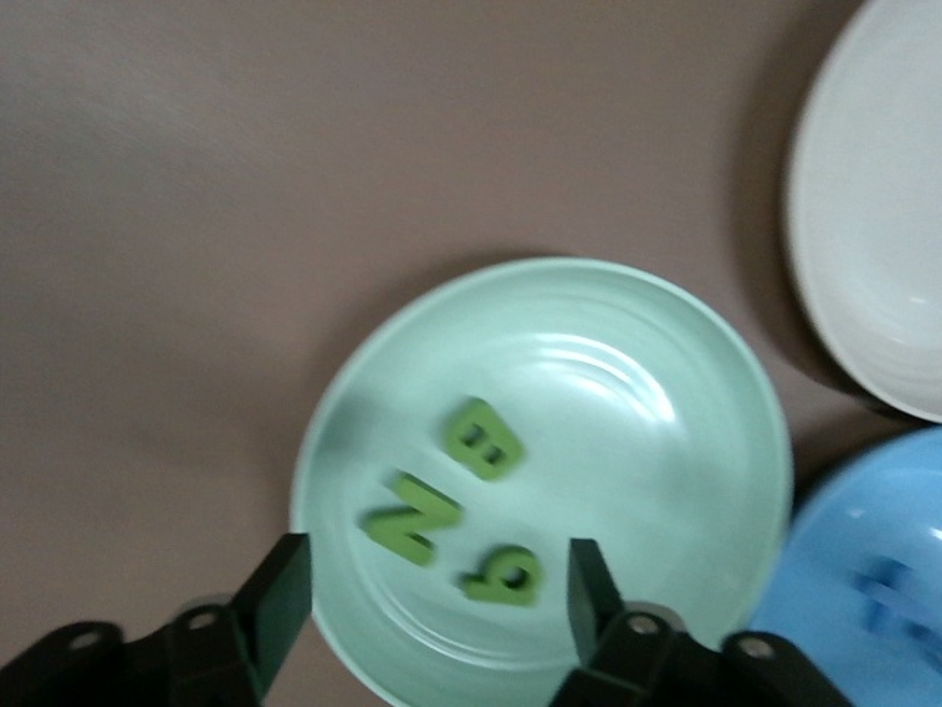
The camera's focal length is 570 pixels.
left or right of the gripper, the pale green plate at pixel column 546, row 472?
Easy: right.
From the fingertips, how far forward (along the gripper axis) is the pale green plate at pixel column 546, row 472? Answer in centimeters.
8 centimeters in the pointing direction.
